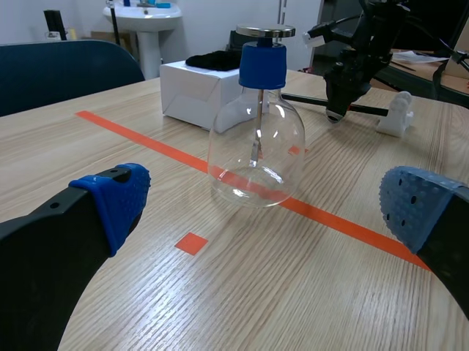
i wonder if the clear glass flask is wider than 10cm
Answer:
No
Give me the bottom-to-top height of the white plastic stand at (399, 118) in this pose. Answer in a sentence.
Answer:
As it sits, the white plastic stand at (399, 118) is 5.7cm tall.
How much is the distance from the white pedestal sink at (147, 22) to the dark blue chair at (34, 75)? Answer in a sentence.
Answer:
The distance separating the white pedestal sink at (147, 22) and the dark blue chair at (34, 75) is roughly 175.3cm.
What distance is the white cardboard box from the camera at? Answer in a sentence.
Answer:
Along the camera's viewing axis, the white cardboard box is 40.5cm out.
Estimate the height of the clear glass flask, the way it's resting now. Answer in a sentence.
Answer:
In this pose, the height of the clear glass flask is 10.3cm.
